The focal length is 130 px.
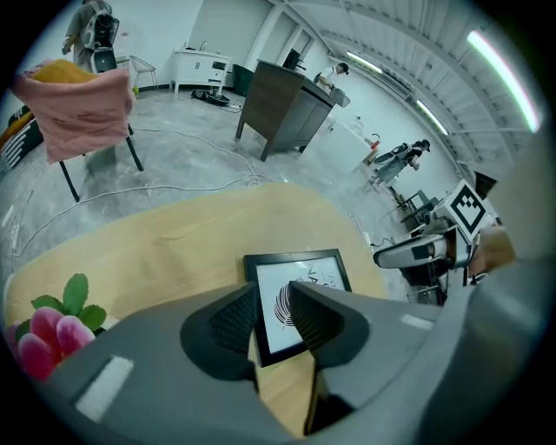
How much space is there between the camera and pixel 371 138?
11.745ft

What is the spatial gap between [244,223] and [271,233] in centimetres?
5.3

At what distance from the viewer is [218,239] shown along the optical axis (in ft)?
0.637

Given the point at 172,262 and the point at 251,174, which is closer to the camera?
the point at 172,262

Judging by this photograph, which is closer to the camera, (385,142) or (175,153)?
(175,153)

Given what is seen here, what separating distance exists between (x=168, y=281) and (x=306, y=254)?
0.221 metres

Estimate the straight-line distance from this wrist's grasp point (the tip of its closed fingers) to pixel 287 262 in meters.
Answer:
0.103

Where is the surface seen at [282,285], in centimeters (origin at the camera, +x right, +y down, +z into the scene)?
(1.2, 10.1, 19.0)

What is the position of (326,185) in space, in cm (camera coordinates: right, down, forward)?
(58.6, -40.3, 141.5)

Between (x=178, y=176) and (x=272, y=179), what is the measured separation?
2.291 feet

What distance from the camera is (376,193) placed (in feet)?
7.828

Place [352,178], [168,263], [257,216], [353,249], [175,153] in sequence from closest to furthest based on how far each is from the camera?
[168,263]
[257,216]
[353,249]
[175,153]
[352,178]

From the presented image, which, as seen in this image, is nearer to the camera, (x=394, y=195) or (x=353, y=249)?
(x=353, y=249)

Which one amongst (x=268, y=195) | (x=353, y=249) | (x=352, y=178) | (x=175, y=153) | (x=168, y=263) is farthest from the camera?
(x=352, y=178)

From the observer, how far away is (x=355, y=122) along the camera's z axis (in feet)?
11.826

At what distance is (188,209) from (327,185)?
59.02 inches

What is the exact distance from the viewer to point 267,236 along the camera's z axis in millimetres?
235

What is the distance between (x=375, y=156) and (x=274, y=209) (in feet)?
18.243

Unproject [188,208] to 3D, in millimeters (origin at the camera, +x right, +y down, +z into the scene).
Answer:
(-146, -21, 196)

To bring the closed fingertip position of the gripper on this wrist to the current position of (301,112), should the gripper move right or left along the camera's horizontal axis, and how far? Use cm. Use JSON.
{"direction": "right", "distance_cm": 21.2}

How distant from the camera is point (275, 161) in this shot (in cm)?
123.1

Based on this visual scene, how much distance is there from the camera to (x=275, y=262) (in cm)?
20.2

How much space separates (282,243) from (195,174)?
84.1cm

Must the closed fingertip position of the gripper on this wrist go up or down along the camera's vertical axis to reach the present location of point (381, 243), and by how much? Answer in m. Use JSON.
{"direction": "down", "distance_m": 0.241}

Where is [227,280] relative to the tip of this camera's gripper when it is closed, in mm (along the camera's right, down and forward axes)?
(-76, 31, 59)

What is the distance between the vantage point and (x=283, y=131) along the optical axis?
0.962 metres

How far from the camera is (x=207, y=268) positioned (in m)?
0.166
